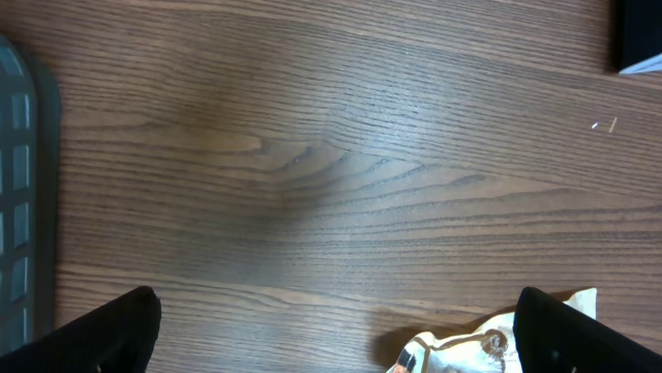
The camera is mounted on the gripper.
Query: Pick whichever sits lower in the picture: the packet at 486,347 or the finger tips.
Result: In the picture, the packet at 486,347 appears lower than the finger tips.
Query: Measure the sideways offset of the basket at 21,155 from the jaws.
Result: Looks like 0.187 m to the left.
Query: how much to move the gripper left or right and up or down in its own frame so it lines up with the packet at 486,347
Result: You'd move 0.144 m to the right and 0.198 m down.
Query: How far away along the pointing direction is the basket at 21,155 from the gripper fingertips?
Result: Looks like 0.118 m.
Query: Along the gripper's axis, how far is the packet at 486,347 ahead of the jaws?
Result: 0.143 m more.
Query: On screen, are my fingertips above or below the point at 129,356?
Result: The fingertips appear above the point at 129,356 in the frame.
